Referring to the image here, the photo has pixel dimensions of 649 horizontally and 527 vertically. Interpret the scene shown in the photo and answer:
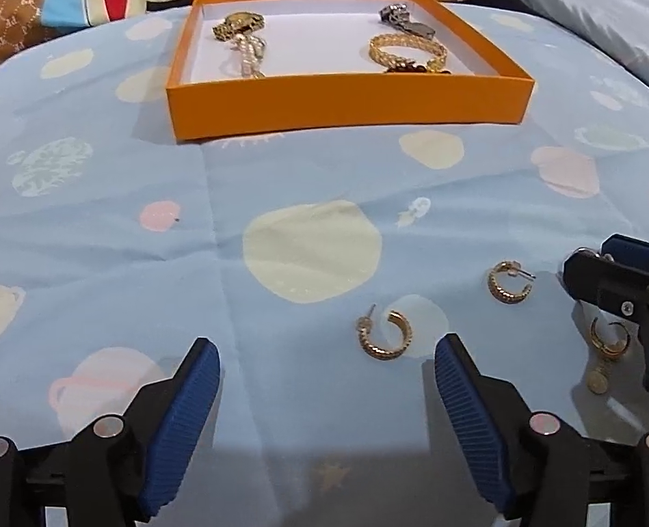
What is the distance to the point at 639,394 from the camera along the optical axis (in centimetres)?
12.4

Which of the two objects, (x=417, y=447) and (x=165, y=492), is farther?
(x=417, y=447)

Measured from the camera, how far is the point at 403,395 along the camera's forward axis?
5.08 inches

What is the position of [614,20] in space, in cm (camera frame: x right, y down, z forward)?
(34.1, -27.5, 34.1)

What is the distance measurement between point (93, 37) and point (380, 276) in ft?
1.19

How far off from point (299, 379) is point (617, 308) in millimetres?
114

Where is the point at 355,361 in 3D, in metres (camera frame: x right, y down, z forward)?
(0.010, 0.032, 0.137)

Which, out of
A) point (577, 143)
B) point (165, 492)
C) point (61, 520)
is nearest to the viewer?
point (165, 492)

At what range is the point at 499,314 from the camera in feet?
0.48

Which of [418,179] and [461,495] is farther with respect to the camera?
[418,179]

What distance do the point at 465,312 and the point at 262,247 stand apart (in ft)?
0.27

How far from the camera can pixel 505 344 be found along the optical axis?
14.0cm

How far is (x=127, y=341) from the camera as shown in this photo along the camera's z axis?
0.448ft

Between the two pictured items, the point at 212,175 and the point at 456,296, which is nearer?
the point at 456,296

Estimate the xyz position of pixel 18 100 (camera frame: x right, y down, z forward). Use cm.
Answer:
(-23.9, -12.1, 24.4)

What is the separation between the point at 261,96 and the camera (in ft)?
0.63

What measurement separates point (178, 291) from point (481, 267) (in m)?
0.12

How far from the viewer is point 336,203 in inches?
7.11

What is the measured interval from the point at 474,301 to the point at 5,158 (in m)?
0.27

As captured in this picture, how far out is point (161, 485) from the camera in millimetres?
70

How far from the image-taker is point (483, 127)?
225 millimetres

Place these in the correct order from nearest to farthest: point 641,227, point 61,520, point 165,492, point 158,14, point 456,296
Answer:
1. point 165,492
2. point 61,520
3. point 456,296
4. point 641,227
5. point 158,14

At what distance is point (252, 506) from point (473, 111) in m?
0.22
